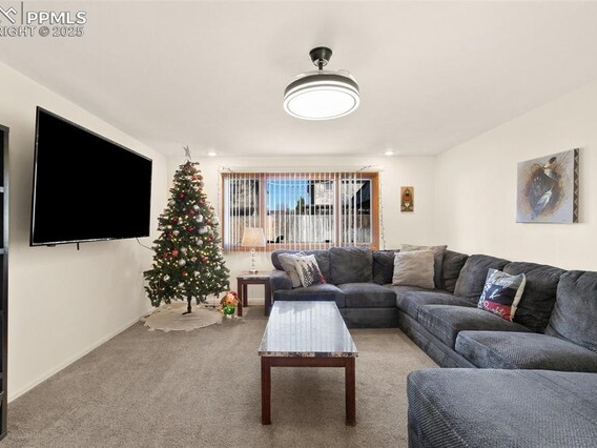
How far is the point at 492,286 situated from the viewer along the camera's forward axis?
2.87 m

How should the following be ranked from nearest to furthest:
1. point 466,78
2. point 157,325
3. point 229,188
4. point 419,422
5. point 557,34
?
point 419,422, point 557,34, point 466,78, point 157,325, point 229,188

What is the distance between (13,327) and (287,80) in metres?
2.75

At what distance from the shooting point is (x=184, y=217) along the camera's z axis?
13.3 ft

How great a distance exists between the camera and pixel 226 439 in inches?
70.5

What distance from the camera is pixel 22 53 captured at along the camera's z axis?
6.58 feet

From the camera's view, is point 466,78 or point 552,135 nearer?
point 466,78

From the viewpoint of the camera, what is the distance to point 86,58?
207 cm

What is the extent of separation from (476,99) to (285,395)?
301 cm

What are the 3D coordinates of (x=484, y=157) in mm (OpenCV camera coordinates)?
(2331, -840, 3947)

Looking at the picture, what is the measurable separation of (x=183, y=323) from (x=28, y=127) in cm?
262

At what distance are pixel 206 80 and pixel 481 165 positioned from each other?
136 inches

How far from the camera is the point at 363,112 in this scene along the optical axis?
3145 millimetres

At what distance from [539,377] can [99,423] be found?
260 cm

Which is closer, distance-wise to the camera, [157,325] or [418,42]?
[418,42]

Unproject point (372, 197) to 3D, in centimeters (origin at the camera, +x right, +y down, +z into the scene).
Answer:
(125, -46, 528)

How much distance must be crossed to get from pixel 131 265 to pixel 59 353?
56.7 inches

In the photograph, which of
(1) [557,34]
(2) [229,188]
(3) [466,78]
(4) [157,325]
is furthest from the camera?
(2) [229,188]

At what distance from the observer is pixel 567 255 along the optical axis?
278cm

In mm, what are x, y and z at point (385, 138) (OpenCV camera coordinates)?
(1147, -1138, 4132)

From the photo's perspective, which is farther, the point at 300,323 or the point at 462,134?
the point at 462,134

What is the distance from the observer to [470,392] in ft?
4.81

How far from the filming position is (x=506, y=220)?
11.6ft
